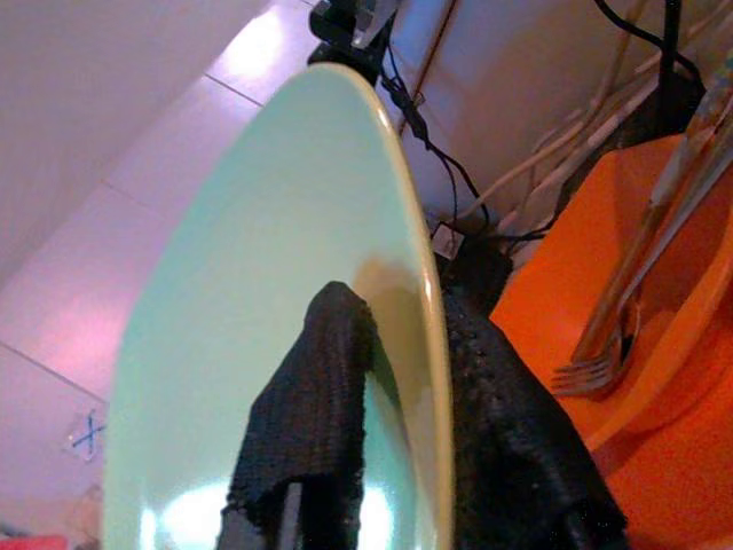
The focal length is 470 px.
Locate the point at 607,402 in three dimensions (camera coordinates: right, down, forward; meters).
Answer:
(0.129, 0.070, 0.239)

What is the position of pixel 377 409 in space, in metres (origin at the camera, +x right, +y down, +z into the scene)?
(0.003, 0.030, 0.100)

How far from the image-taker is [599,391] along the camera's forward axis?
0.243 meters

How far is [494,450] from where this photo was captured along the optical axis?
0.062m

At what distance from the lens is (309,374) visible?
7.0 cm

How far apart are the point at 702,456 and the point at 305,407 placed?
0.187 metres

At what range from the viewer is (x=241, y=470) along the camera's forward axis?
0.063 meters

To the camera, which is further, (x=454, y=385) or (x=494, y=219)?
(x=494, y=219)

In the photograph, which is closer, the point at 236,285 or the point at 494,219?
the point at 236,285

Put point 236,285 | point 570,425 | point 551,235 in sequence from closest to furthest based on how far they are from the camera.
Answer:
1. point 570,425
2. point 236,285
3. point 551,235

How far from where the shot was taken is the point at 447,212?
0.589 meters

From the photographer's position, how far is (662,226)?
0.211 m

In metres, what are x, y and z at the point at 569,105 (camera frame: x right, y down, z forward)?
(0.175, -0.139, 0.382)

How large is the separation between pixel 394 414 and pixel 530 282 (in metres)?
0.246

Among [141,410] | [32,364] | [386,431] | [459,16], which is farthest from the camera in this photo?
[32,364]

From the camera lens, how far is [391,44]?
401 mm

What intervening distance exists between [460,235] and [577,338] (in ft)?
0.965

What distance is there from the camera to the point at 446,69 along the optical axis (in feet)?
1.359

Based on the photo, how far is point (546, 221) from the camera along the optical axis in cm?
47.0

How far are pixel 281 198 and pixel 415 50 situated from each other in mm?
313

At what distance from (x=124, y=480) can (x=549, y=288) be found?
0.856 feet

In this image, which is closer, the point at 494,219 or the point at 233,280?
the point at 233,280

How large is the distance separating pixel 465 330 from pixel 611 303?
198 millimetres
